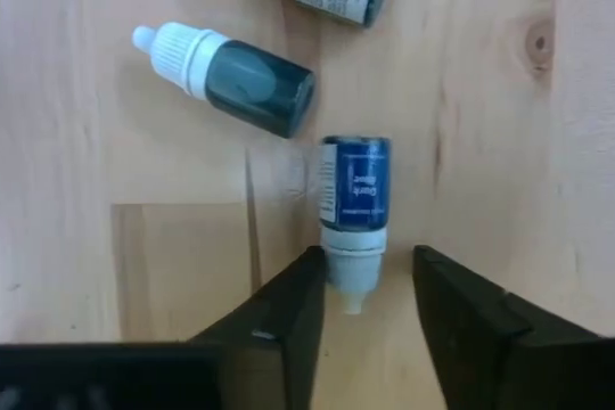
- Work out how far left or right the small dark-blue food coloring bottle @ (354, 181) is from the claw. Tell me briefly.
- Should be 7 mm left.
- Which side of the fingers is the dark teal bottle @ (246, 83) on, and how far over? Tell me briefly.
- From here, 33 mm left.
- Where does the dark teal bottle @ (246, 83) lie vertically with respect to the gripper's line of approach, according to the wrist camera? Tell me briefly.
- 51 mm up in the tool frame.
